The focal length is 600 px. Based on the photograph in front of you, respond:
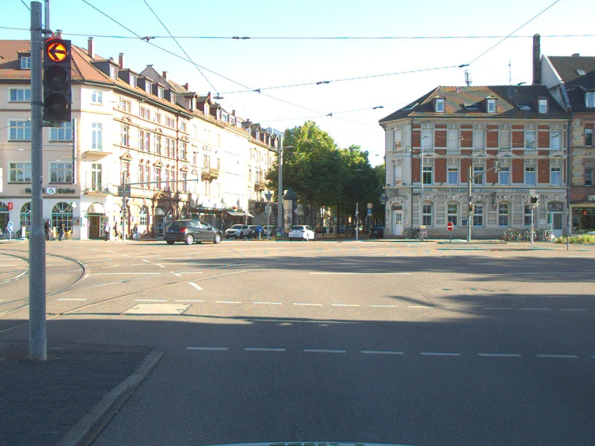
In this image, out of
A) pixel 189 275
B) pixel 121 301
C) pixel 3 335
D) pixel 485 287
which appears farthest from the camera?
pixel 189 275

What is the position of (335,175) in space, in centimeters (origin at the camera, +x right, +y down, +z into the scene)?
(445, -525, 6941)

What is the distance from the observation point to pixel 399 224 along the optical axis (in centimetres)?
5928

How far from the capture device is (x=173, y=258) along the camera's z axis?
22.5m

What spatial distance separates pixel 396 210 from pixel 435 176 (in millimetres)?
4892

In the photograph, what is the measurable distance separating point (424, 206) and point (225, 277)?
46082 mm

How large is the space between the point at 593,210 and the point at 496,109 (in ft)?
43.0

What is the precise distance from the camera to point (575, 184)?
58651 millimetres

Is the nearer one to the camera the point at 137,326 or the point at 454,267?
the point at 137,326

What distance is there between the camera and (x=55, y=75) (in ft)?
19.7

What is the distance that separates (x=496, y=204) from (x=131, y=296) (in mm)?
51315

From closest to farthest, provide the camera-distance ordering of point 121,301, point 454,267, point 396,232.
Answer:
point 121,301 < point 454,267 < point 396,232

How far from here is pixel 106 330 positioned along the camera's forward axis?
7774mm

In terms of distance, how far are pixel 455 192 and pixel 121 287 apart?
1948 inches

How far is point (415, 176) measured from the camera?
58.1m

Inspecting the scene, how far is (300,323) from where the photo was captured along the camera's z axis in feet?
28.8

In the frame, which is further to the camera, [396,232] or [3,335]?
[396,232]

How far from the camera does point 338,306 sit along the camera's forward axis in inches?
419

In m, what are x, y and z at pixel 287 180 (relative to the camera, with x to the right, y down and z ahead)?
(-1.20, -4.64, 69.04)

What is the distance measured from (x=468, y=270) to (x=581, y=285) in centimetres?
408

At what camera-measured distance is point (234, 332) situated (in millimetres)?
8041

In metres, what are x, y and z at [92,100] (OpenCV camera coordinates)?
(-19.66, -11.22, 57.19)

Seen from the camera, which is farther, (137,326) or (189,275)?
(189,275)
